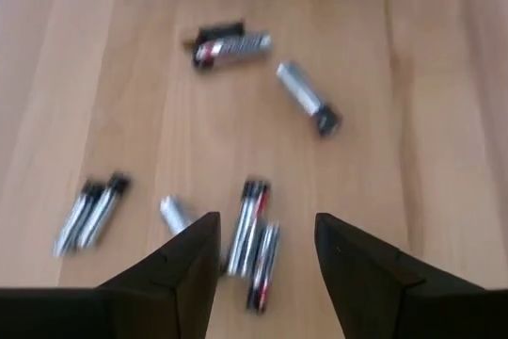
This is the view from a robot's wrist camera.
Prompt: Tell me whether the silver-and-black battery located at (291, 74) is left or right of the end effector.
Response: right

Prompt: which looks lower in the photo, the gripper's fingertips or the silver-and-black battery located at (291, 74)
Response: the gripper's fingertips

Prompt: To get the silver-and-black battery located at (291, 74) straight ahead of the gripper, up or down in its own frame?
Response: up

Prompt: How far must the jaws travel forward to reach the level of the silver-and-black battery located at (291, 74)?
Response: about 92 millimeters

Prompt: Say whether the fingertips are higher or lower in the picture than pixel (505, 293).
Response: higher

